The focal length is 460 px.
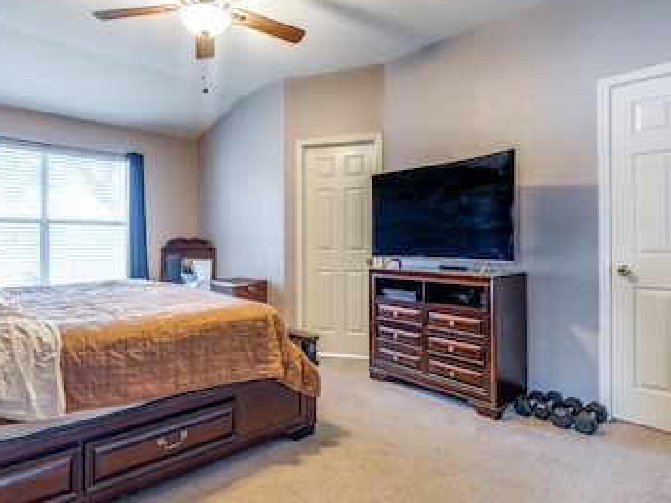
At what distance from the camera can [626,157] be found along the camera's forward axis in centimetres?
275

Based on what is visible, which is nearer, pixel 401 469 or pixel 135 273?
pixel 401 469

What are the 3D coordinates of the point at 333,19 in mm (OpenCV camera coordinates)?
(-26, -1626, 3216)

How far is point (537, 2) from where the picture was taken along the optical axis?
3.03 meters

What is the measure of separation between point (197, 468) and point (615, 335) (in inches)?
95.4

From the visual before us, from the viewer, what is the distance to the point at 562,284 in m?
3.02

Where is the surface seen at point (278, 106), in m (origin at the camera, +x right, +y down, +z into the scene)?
(-0.56, -1.39, 4.39)

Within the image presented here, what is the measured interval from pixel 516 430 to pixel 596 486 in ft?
2.01

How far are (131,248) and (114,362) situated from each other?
3564 mm

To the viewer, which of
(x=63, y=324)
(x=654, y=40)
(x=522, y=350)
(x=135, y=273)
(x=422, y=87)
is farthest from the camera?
(x=135, y=273)

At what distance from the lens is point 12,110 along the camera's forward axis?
4156 mm

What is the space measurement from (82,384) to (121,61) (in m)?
3.18

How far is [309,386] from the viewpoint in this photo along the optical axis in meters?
2.40

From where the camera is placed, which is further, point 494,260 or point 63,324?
point 494,260

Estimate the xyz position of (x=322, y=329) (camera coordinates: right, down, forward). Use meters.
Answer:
(-0.14, 0.73, 4.33)

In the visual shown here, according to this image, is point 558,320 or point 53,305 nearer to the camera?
point 53,305

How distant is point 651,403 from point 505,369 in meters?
0.76

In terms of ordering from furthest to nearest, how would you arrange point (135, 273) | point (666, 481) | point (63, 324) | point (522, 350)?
point (135, 273) → point (522, 350) → point (666, 481) → point (63, 324)

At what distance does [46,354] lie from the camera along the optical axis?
1566 millimetres

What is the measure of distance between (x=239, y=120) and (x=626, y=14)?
3.43 m

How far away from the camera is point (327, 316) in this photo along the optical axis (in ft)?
14.2

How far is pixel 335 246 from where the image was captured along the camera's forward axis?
14.1ft

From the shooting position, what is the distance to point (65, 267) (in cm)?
459
